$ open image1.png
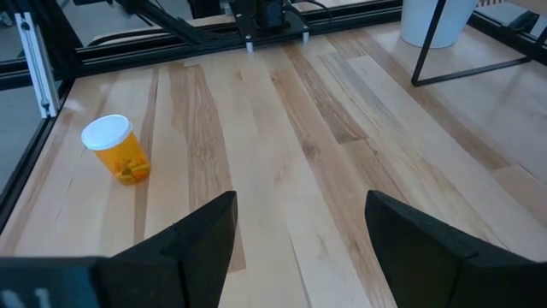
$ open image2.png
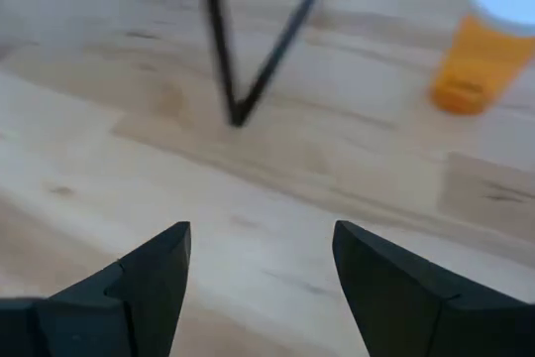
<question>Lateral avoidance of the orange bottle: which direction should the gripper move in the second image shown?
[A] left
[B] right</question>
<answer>A</answer>
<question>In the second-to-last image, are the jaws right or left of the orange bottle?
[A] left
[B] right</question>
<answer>B</answer>
